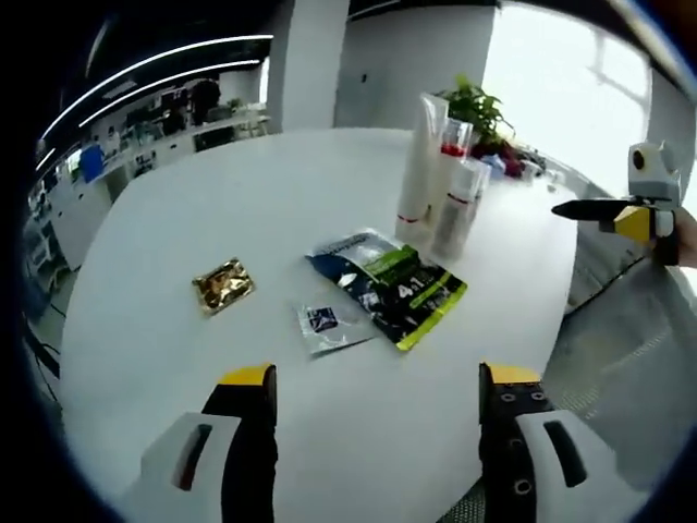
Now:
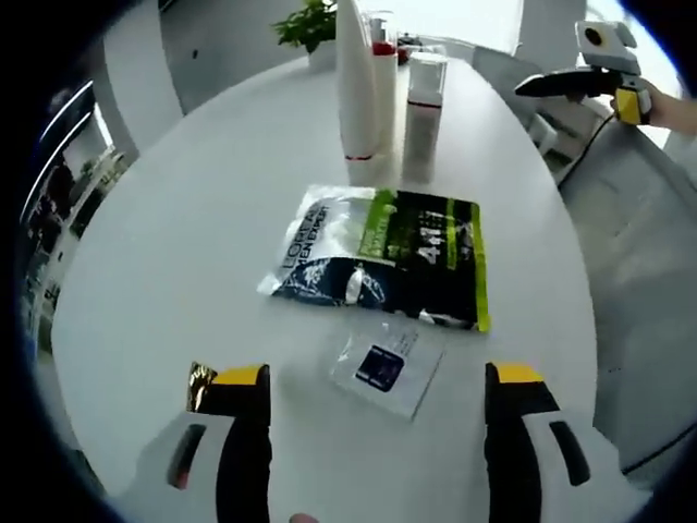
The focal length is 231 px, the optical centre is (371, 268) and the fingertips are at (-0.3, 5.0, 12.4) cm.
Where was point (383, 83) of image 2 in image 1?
[443, 175]
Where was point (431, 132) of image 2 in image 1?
[455, 220]
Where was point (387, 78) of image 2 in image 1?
[446, 172]
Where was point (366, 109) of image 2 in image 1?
[418, 187]
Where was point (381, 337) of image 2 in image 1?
[340, 309]
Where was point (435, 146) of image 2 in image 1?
[460, 234]
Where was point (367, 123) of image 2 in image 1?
[417, 197]
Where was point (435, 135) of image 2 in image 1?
[459, 224]
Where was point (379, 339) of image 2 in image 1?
[337, 308]
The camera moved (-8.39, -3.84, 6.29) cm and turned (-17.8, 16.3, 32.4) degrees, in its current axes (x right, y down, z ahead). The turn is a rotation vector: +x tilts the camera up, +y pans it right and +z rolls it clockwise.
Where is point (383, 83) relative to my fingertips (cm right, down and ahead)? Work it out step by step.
In image 1: (443, 175)
Lens distortion: large, but it has little effect on this depth
Corrected for the turn = (443, 175) rotated by (17.8, -16.3, -32.4) degrees = (291, 70)
Disparity in x = 291 − 383 = -92 px
Pixels from centre = 291 − 371 = -80 px
Depth = (focal length × move right − pixels from centre × move ahead) / disparity = (231 × (-8.39) − (-80) × 6.29) / (-92) = (-1938.09 − (-503.2)) / (-92) = -1434.89 / (-92) = 15.6 cm
Right of the camera ≈ 1.1 cm
Down from the camera ≈ -16.5 cm
Offset = (right, down, depth) − fingertips = (1.1, -16.5, 15.6) − (-0.3, 5.0, 12.4) = (1.4, -21.5, 3.2) cm
Between the fingers? no
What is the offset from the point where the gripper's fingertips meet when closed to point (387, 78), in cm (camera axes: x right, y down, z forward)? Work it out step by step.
In image 1: (446, 172)
Lens distortion: large, but it has little effect on this depth
Corrected for the turn = (446, 172) rotated by (17.8, -16.3, -32.4) degrees = (292, 65)
Disparity in x = 292 − 387 = -95 px
Pixels from centre = 292 − 371 = -79 px
Depth = (focal length × move right − pixels from centre × move ahead) / disparity = (231 × (-8.39) − (-79) × 6.29) / (-95) = (-1938.09 − (-496.91)) / (-95) = -1441.18 / (-95) = 15.2 cm
Right of the camera ≈ 1.4 cm
Down from the camera ≈ -16.7 cm
Offset = (right, down, depth) − fingertips = (1.4, -16.7, 15.2) − (-0.3, 5.0, 12.4) = (1.7, -21.7, 2.8) cm
Between the fingers? no
